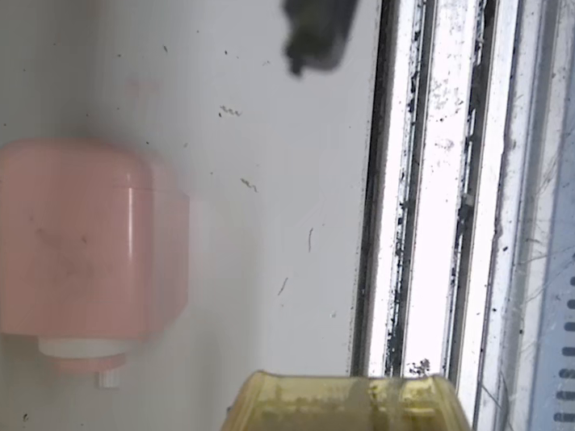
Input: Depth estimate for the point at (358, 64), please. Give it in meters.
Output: 0.269
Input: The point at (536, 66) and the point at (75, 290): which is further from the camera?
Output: point at (536, 66)
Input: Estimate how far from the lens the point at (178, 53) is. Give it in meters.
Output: 0.270
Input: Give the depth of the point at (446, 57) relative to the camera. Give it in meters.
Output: 0.267
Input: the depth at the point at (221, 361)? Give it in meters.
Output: 0.266
